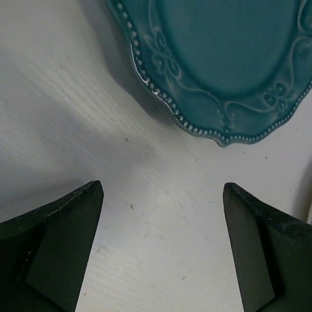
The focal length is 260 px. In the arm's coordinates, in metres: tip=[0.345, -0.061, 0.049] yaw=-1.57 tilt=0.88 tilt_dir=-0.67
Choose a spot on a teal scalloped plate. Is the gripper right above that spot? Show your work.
Teal scalloped plate: at (227, 52)
Where the gripper would land: (135, 174)
Gap right in the image ≈ 0.072 m
Gap up in the image ≈ 0.083 m
Image right, in the arm's axes = (cos(yaw), sin(yaw)) = (cos(-1.57), sin(-1.57)) = (0.001, -1.000)
Image up, in the arm's axes = (-sin(yaw), cos(yaw)) = (1.000, 0.001)
Move = gap right × image right + gap up × image up = 0.072 × (0.001, -1.000) + 0.083 × (1.000, 0.001) = (0.083, -0.072) m
Goal = tip + move = (0.345, -0.061) + (0.083, -0.072) = (0.428, -0.133) m
Distance to move = √(0.083² + (-0.072)²) = 0.110 m
Lined up (within 0.02 m)? 0.110 ≥ 0.02, so no
